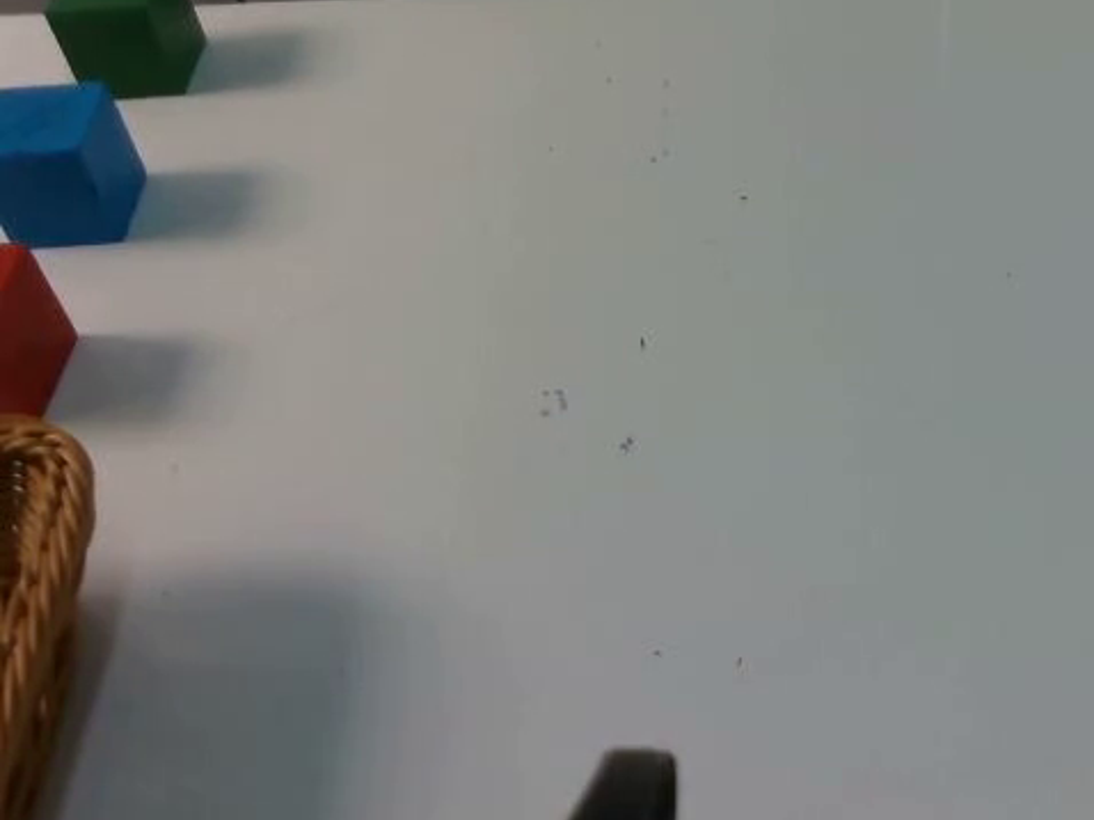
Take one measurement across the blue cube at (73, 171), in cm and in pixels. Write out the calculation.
Actual size ≈ 6.9 cm
Edge pixels: (73, 85), (73, 246)
Apparent size = 246 - 85 = 161 px
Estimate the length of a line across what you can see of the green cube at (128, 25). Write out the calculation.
Actual size ≈ 7.1 cm
Edge pixels: (52, 30), (200, 21)
Apparent size = √((200 - 52)² + (30 - 21)²) = 148 px
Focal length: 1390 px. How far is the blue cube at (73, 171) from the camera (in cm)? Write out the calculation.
Depth = focal length × actual size / apparent size = 1390 × 6.9 / 161 = 59.6 cm
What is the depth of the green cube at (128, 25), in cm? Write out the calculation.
Depth = focal length × actual size / apparent size = 1390 × 7.1 / 148 = 66.7 cm
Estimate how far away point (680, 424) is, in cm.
52.7
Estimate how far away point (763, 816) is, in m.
0.419
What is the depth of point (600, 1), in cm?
72.9
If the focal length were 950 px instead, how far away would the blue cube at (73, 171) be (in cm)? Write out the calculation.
Depth = focal length × actual size / apparent size = 950 × 6.9 / 161 = 40.7 cm
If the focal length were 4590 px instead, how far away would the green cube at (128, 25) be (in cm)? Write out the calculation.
Depth = focal length × actual size / apparent size = 4590 × 7.1 / 148 = 220.2 cm
